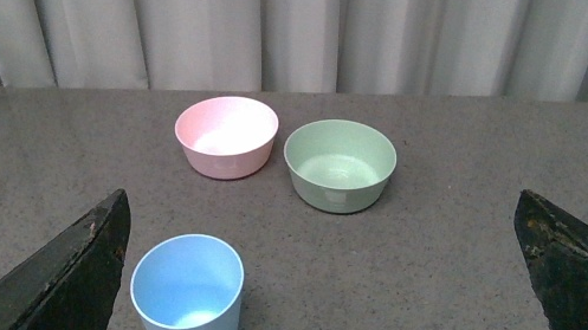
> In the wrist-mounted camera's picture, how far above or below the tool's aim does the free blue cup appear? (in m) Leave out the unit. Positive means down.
0.242
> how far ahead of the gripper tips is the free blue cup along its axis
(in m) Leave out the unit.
0.172
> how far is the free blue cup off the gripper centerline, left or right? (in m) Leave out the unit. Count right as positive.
-0.077
